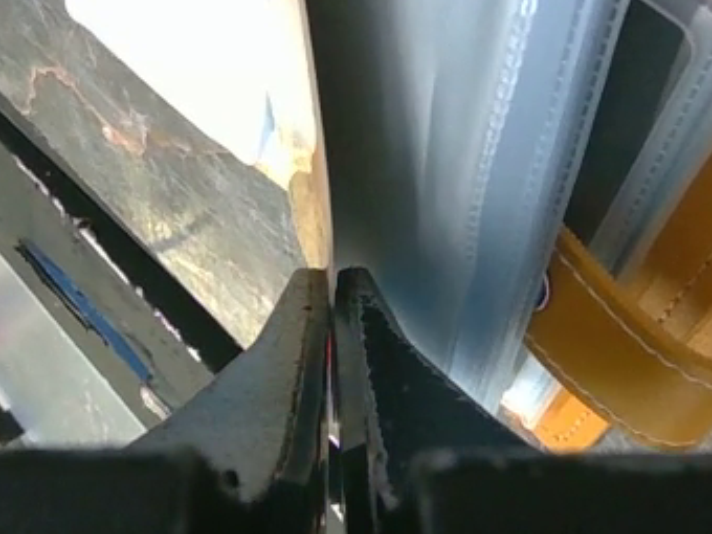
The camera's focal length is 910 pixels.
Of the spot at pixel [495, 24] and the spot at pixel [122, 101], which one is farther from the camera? spot at pixel [122, 101]
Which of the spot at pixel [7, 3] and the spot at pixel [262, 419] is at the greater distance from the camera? spot at pixel [7, 3]
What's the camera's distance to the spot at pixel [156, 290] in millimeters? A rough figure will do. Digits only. 321
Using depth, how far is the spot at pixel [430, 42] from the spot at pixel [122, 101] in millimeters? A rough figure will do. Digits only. 161
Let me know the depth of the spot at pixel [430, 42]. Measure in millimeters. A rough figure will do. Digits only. 100
